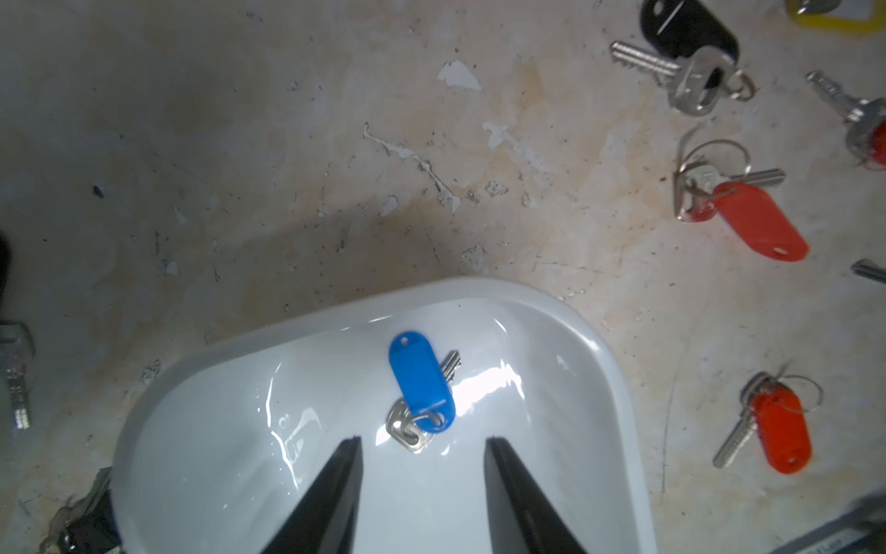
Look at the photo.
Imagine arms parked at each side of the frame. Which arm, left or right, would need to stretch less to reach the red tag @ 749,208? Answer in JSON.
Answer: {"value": "right"}
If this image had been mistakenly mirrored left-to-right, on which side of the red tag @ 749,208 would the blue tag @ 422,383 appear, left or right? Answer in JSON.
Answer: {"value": "right"}
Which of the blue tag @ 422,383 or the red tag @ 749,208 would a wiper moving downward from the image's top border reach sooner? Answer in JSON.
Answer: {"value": "the red tag"}
